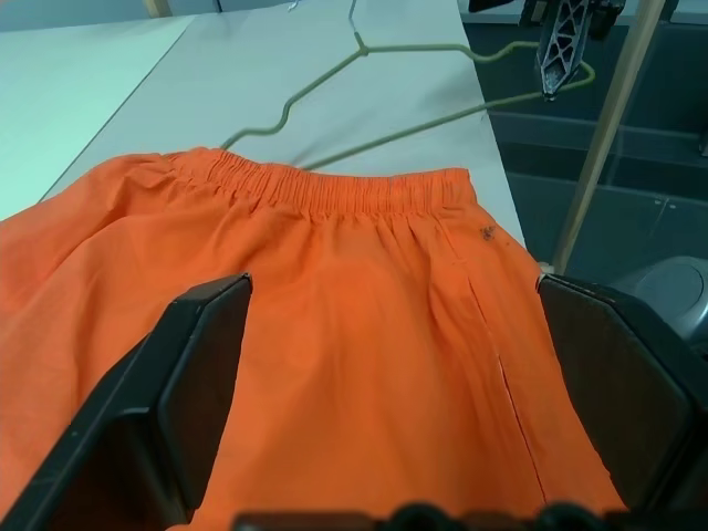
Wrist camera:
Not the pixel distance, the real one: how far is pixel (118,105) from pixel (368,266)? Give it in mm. 401 mm
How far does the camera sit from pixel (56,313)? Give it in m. 0.239 m
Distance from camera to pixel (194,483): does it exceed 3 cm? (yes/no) yes
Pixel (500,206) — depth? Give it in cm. 29.7 cm
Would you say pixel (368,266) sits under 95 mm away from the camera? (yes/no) no
